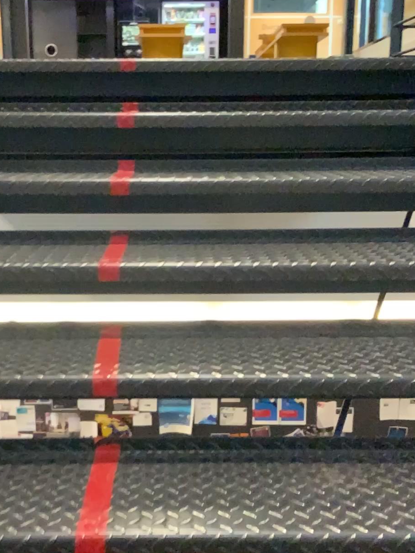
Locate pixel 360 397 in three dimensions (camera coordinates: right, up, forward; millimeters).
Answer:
(300, -238, 1447)

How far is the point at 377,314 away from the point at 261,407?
1.53 feet

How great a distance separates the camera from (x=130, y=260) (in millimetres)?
1723

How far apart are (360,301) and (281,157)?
627 millimetres

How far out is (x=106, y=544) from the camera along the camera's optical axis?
117 cm

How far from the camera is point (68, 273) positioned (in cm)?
171

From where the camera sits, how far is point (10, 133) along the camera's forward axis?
2.30 metres

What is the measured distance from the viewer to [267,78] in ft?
8.36

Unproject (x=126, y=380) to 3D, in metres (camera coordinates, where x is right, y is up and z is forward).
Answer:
(-0.16, -0.20, 1.42)

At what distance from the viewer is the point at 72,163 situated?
7.21ft

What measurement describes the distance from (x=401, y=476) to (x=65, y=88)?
1.74 m

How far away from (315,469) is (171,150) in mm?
1189

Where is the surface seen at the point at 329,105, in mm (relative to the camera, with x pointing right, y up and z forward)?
(407, 569, 2522)

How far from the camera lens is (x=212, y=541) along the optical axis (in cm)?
117

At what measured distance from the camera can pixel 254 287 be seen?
175cm

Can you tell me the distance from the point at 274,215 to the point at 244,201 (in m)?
0.10

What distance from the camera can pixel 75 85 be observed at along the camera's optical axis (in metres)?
2.51
